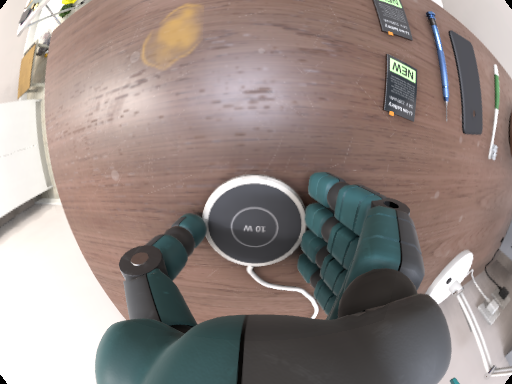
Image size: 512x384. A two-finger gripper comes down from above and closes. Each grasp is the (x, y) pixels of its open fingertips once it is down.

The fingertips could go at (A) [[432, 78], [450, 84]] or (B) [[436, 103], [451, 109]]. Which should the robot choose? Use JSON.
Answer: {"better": "A", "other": "slips"}

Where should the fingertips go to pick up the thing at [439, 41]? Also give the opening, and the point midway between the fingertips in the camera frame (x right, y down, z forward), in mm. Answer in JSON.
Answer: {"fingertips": [[429, 59], [448, 65]], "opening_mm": 44, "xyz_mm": [215, -152, 106]}

